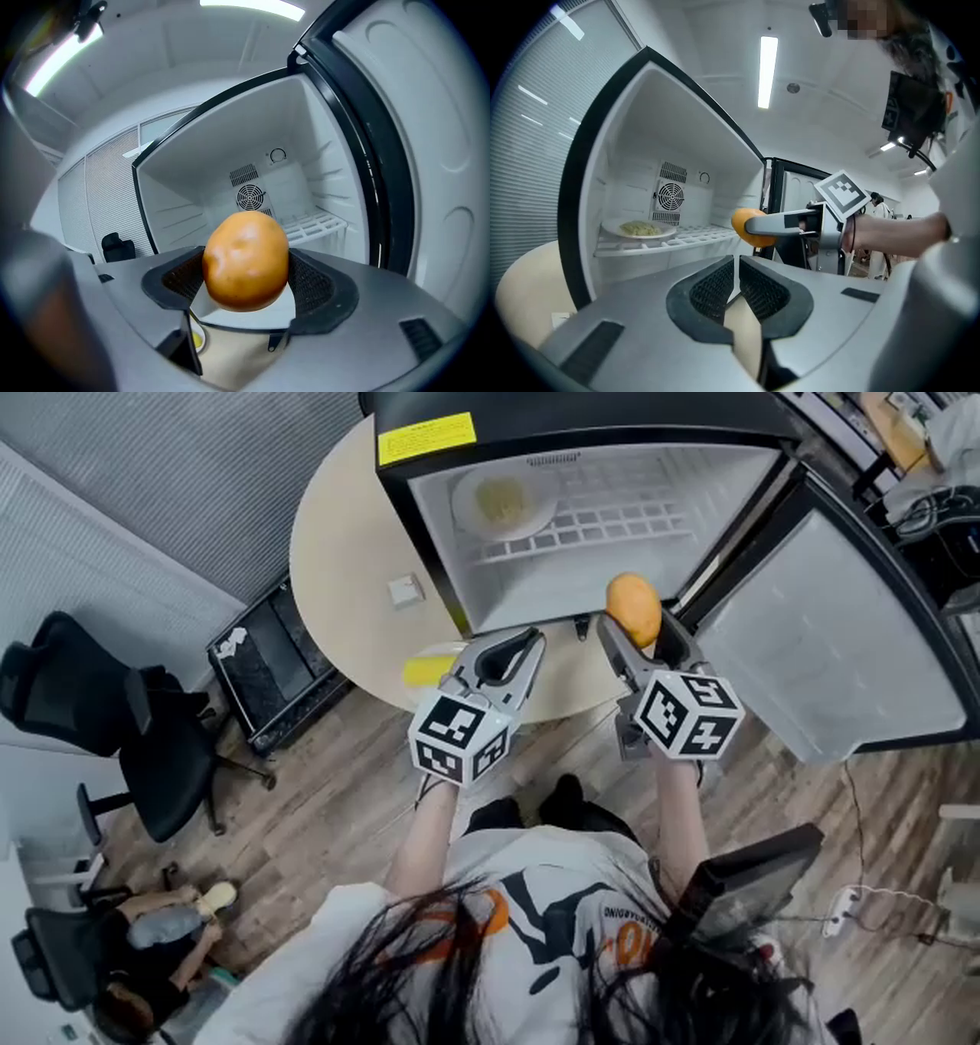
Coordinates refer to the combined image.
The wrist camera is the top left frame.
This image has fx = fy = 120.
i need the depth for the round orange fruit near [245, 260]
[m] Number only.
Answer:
0.064
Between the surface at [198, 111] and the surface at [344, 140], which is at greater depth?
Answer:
surface at [198, 111]
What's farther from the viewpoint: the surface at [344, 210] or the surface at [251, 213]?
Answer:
surface at [344, 210]
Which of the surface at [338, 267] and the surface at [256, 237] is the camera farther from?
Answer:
surface at [256, 237]
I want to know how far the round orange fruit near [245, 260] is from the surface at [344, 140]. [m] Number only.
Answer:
0.161
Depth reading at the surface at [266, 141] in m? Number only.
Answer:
0.299
